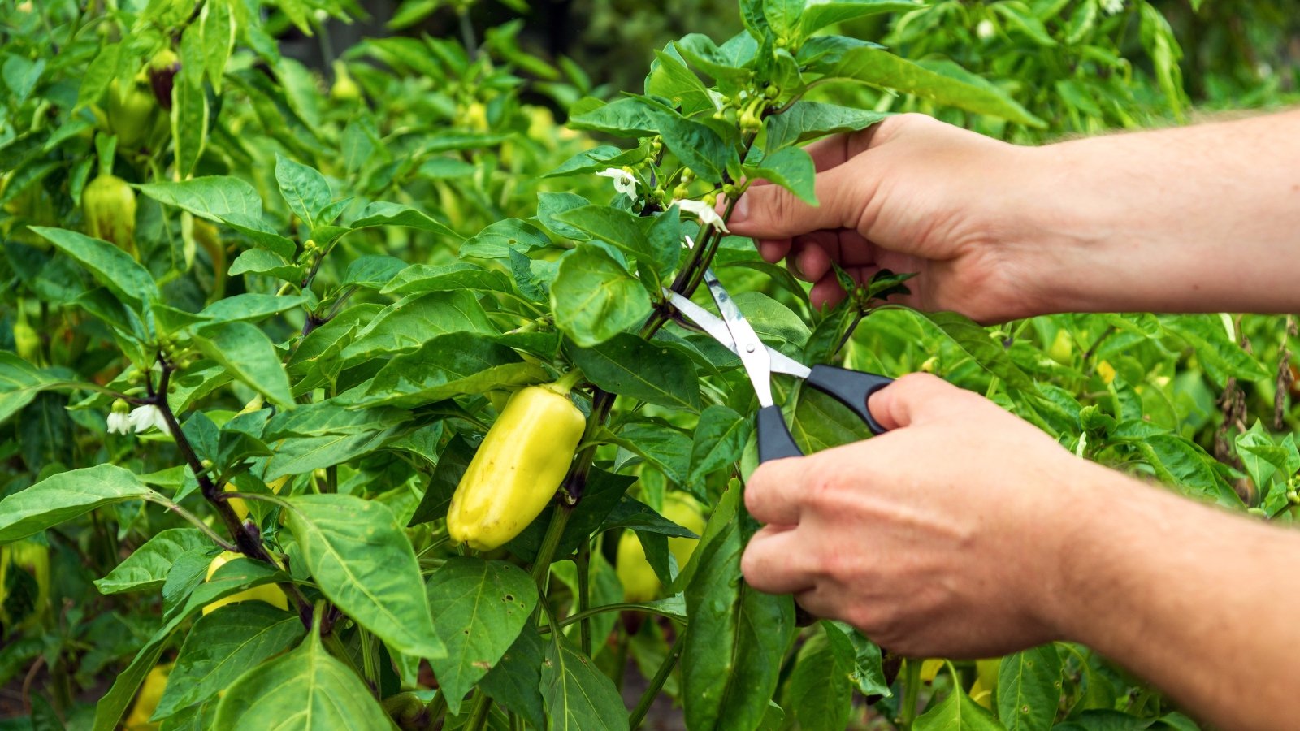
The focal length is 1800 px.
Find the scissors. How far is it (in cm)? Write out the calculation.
Pixel: (777, 363)
Edges: (663, 287), (879, 434)
Span in the image = √((879 - 663)² + (434 - 287)²) = 261 px
Real span ≈ 9.9 cm
Distance = focal length × real span / span in the image = 1800 × 9.9 / 261 = 68.3 cm
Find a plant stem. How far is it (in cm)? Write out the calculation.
Pixel: (214, 490)
Edges: (149, 382), (305, 626)
Span in the image = √((305 - 149)² + (626 - 382)²) = 290 px
Real span ≈ 10.7 cm
Distance = focal length × real span / span in the image = 1800 × 10.7 / 290 = 66.4 cm
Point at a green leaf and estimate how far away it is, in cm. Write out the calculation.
Pixel: (929, 84)
Edges: (842, 60), (1044, 123)
Span in the image = √((1044 - 842)² + (123 - 60)²) = 212 px
Real span ≈ 7.7 cm
Distance = focal length × real span / span in the image = 1800 × 7.7 / 212 = 65.4 cm
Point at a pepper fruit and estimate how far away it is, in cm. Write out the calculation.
Pixel: (517, 466)
Edges: (467, 542), (578, 372)
Span in the image = √((578 - 467)² + (542 - 372)²) = 203 px
Real span ≈ 7.5 cm
Distance = focal length × real span / span in the image = 1800 × 7.5 / 203 = 66.5 cm
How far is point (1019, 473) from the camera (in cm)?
60.0
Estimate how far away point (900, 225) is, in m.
0.717
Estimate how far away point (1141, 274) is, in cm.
68.9
